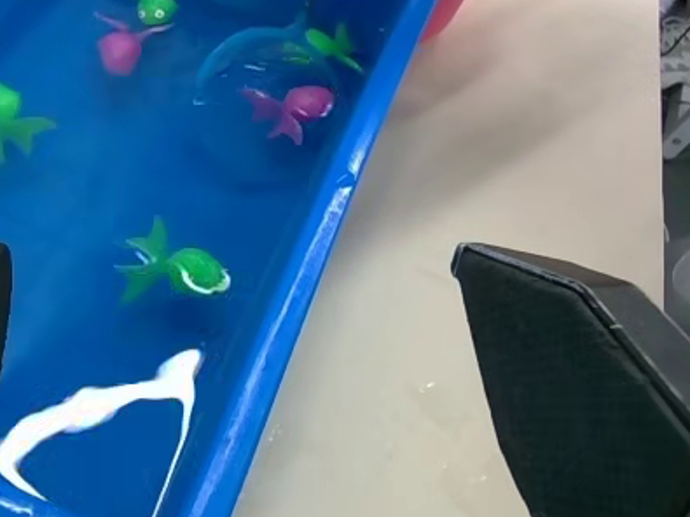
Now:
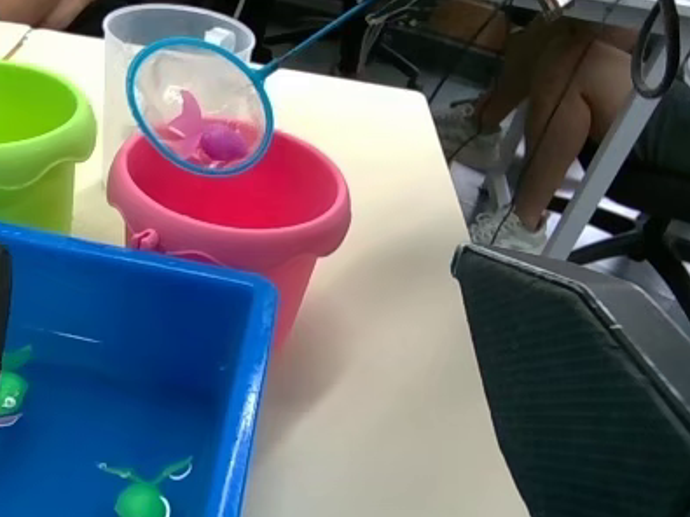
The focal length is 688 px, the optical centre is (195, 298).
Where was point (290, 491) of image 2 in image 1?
[425, 147]
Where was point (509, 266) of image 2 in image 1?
on the gripper
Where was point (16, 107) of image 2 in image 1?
out of view
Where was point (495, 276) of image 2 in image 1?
on the gripper
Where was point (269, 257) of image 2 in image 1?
out of view
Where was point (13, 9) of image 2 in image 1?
out of view
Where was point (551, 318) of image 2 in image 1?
on the gripper
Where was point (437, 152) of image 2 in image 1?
out of view
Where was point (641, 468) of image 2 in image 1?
on the gripper
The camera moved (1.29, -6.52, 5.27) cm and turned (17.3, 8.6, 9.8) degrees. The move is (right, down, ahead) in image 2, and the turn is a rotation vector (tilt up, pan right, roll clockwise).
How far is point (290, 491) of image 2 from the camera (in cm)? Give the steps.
Match in image 1: (425, 147)
Lens distortion: small
Corrected for the turn = (425, 147) rotated by (-17.3, -8.6, -9.8) degrees = (301, 332)
Parallax in y = 332 − 491 = -159 px
Pixels from centre = 332 − 298 = 34 px
Depth = (focal length × move down − pixels from centre × move ahead) ÷ parallax = (688 × (-6.52) − 34 × 5.27) ÷ (-159) = (-4485.76 − 179.18) ÷ (-159) = -4664.94 ÷ (-159) = 29.3 cm
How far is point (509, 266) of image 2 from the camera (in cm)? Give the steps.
Match in image 1: it moves with the camera, so can't triangulate
Estimated depth ≈ 8.6 cm
